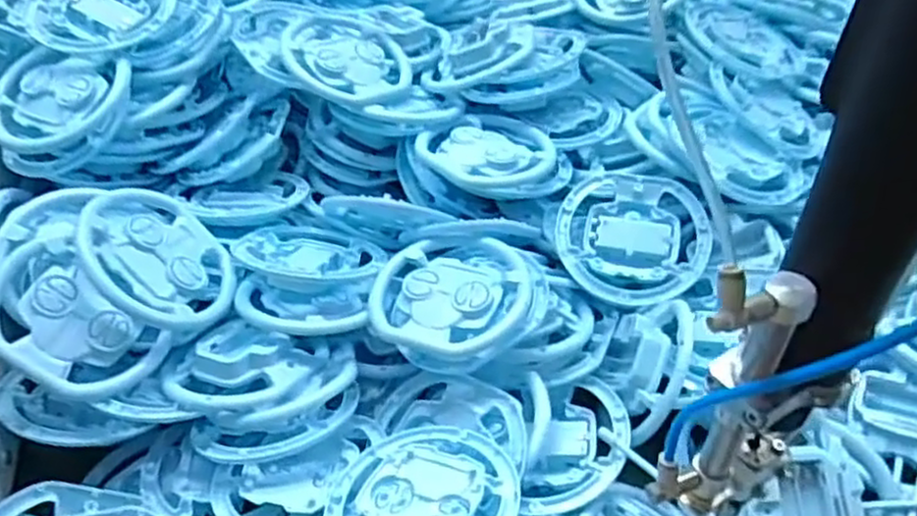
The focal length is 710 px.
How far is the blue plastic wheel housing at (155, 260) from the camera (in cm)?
46.2
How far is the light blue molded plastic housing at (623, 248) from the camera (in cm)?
50.9
